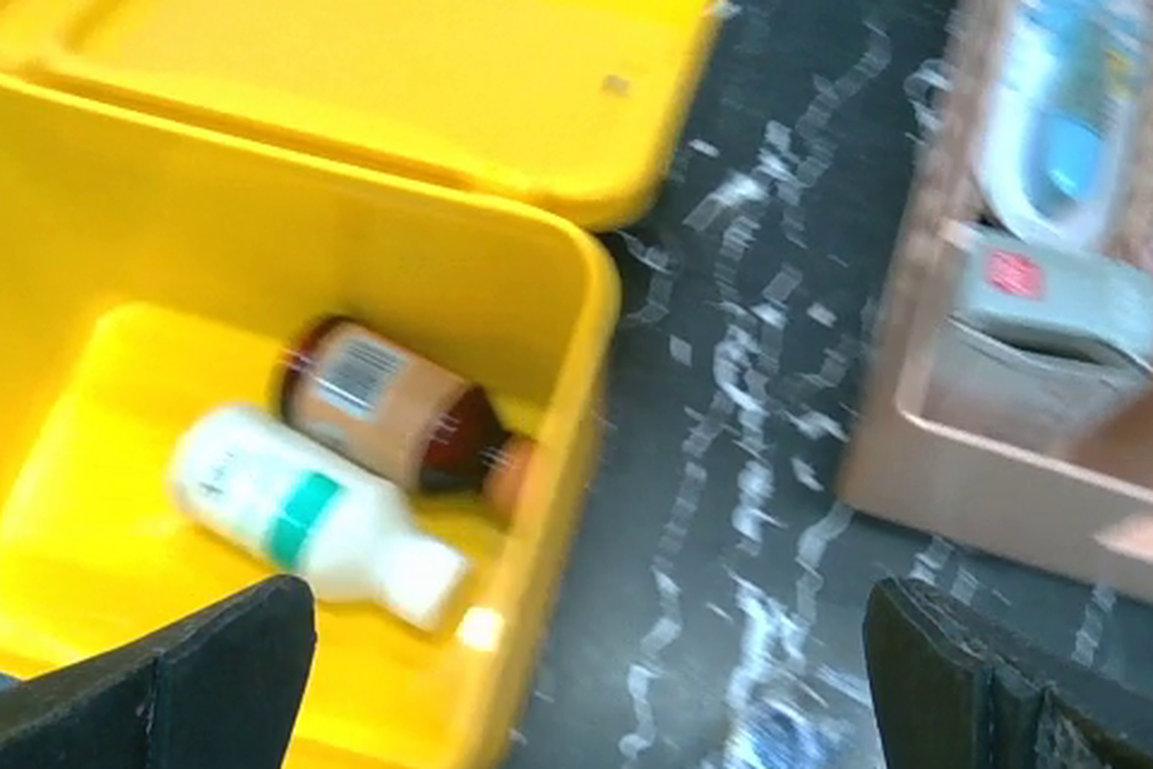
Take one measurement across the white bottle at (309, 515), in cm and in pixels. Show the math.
Real span: about 10.1 cm
Edges: (181, 444), (452, 595)
Apparent span = sqrt((452 - 181)^2 + (595 - 444)^2) = 310 px
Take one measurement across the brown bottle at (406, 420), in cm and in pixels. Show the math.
Real span: about 4.2 cm
Edges: (380, 473), (435, 364)
Apparent span = sqrt((435 - 380)^2 + (473 - 364)^2) = 122 px
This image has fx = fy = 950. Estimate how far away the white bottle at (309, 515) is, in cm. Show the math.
Distance = focal length * real span / apparent span = 950 * 10.1 / 310 = 31.0 cm
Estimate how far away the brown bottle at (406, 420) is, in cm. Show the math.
Distance = focal length * real span / apparent span = 950 * 4.2 / 122 = 32.7 cm
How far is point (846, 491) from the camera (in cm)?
34.8
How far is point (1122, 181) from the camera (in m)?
0.384
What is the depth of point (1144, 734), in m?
0.082
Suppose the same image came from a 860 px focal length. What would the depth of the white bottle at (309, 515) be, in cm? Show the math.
Distance = focal length * real span / apparent span = 860 * 10.1 / 310 = 28.0 cm
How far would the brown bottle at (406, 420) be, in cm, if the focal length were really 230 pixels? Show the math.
Distance = focal length * real span / apparent span = 230 * 4.2 / 122 = 7.9 cm
